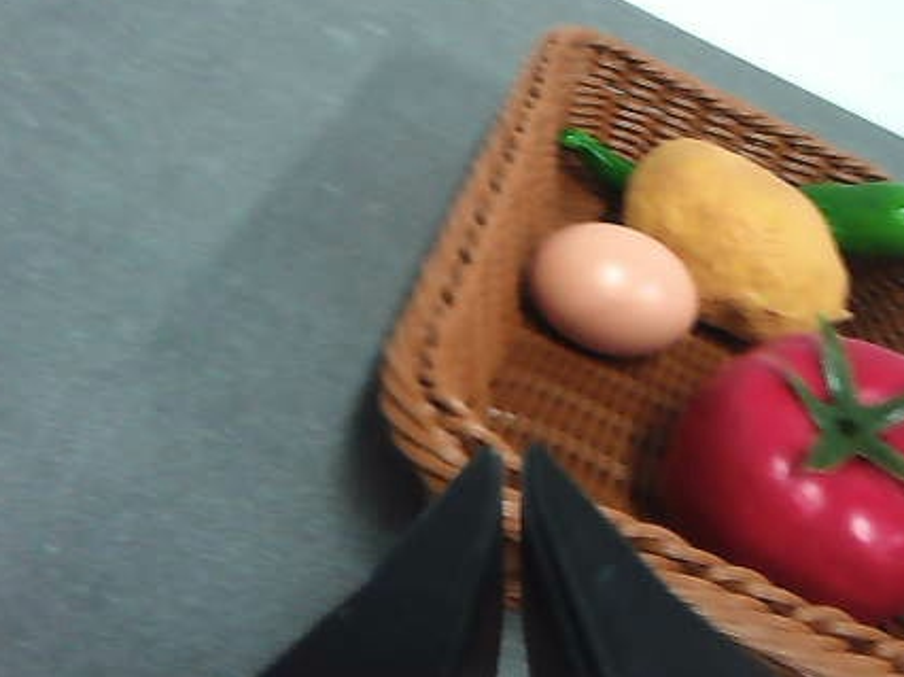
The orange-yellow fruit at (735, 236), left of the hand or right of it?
right
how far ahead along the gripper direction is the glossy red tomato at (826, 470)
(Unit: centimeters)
9.5 centimeters
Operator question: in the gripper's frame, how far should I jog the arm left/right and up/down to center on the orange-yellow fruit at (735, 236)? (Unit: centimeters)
right 7.9 centimeters, down 4.8 centimeters
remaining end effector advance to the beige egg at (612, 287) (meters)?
0.181 meters
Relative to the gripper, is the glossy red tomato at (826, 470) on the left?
no
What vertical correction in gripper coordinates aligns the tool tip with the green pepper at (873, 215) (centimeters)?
down 5.8 centimeters
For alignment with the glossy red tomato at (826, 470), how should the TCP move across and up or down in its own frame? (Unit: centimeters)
right 7.5 centimeters, down 6.2 centimeters
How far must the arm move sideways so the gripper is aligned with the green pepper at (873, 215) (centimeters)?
right 14.8 centimeters
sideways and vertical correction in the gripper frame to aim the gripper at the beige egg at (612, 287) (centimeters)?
right 3.1 centimeters, down 5.1 centimeters
